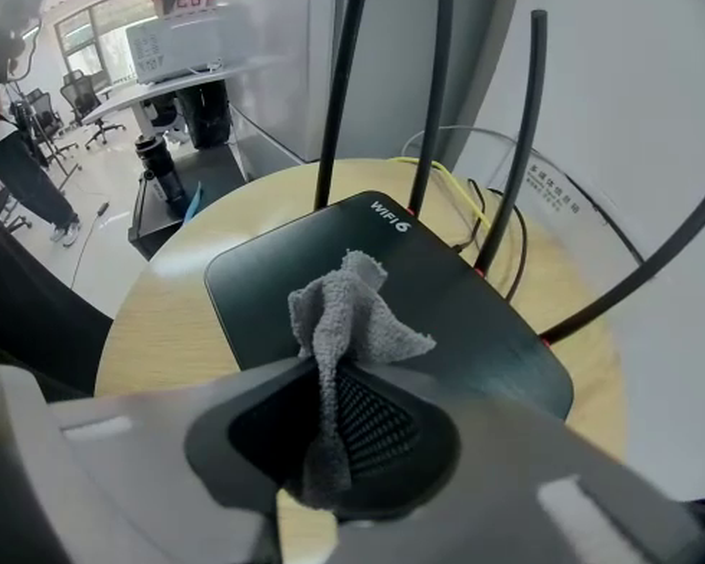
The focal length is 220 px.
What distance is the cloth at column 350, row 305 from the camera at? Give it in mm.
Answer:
~111 millimetres
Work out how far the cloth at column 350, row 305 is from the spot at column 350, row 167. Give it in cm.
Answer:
~25 centimetres
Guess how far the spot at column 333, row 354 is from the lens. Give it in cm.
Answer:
~10 centimetres
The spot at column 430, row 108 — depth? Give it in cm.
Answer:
~13 centimetres
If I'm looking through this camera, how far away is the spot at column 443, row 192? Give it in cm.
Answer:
~29 centimetres
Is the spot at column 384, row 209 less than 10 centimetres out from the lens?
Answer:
no
